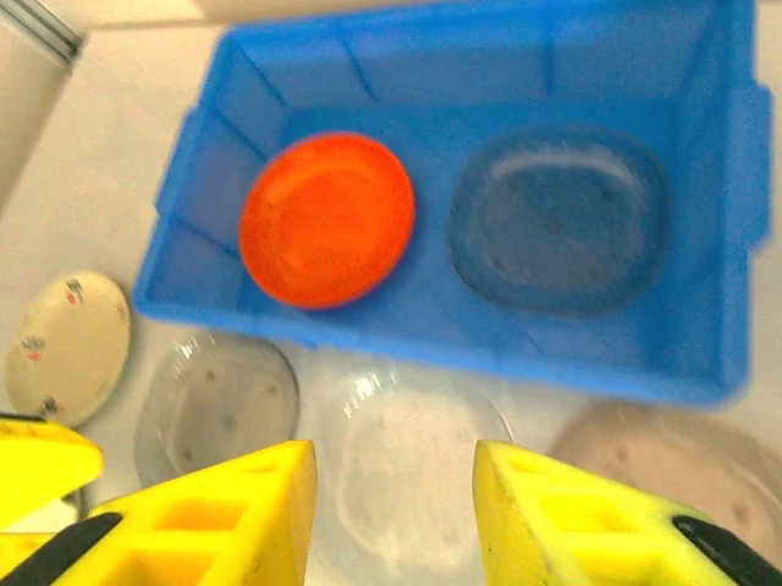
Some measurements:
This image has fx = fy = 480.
> Robot, is the orange plate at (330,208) under 0.17 meters from your finger tips?
no
